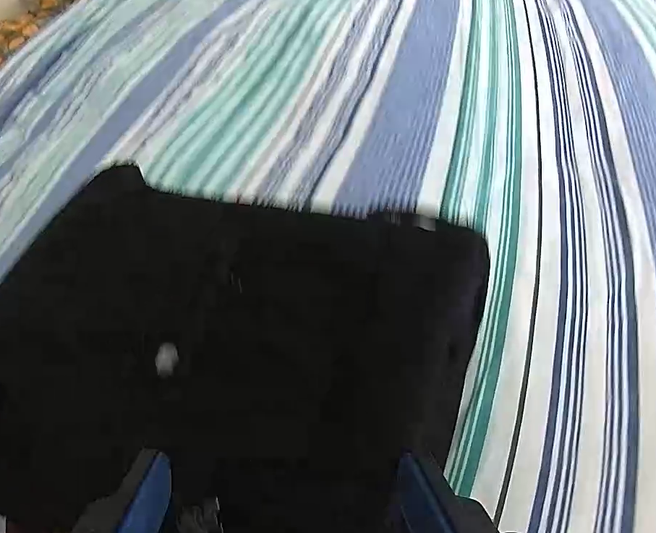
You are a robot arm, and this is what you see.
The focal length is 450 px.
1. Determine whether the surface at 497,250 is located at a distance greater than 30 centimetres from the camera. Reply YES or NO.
NO.
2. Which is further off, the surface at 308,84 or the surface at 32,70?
The surface at 32,70.
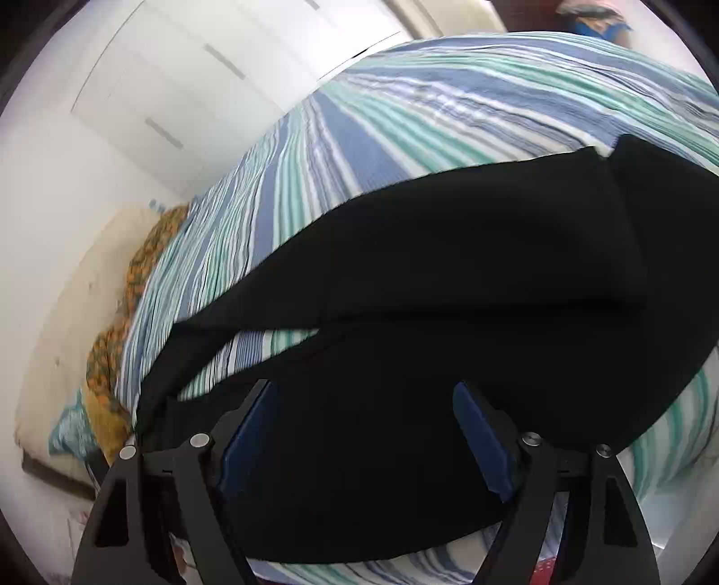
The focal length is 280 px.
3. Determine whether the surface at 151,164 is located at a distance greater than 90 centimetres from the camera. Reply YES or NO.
YES.
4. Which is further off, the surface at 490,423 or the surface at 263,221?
The surface at 263,221.
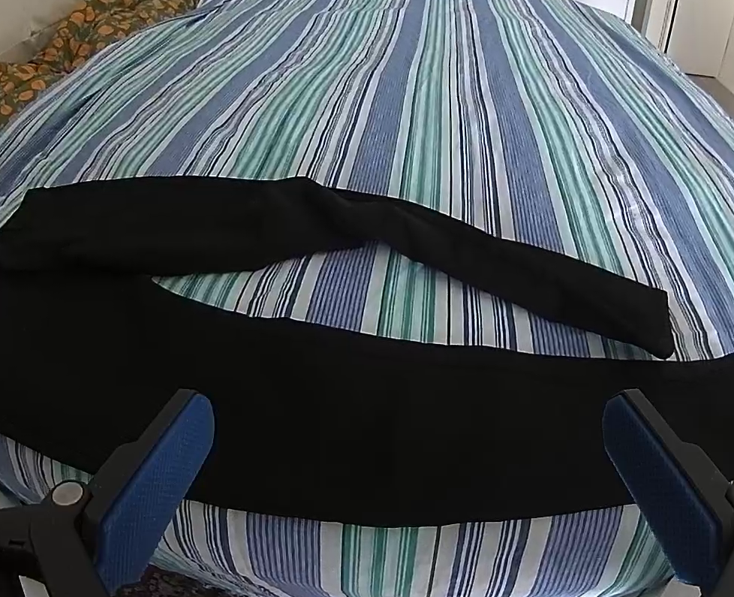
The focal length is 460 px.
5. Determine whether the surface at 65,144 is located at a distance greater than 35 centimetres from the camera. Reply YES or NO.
YES.
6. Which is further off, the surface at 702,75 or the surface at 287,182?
The surface at 702,75.
